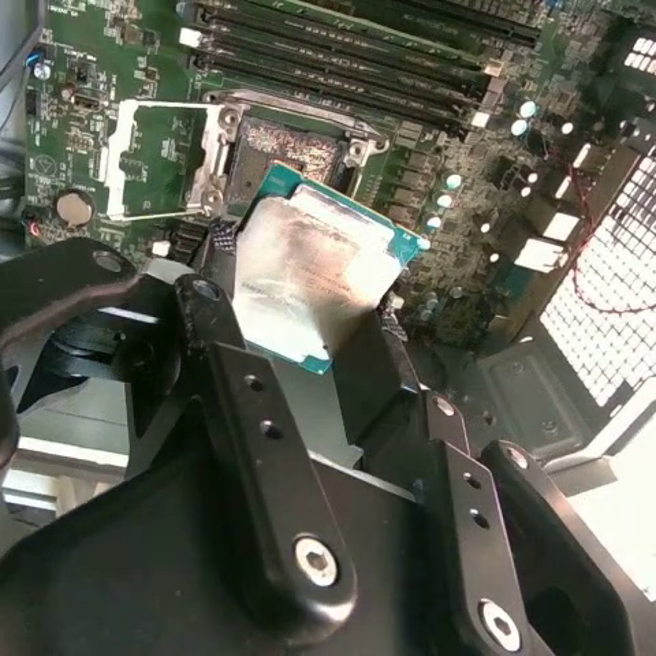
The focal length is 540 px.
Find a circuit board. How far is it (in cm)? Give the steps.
Location: (167, 103)
Endpoints: (28, 172), (547, 172)
Size in pixels = 547 - 28 = 519 px
Physical size ≈ 29.2 cm
Distance from the camera = focal length × physical size / size in pixels = 540 × 29.2 / 519 = 30.4 cm
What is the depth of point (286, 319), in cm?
15.1
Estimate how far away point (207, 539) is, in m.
0.066
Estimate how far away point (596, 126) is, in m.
0.276
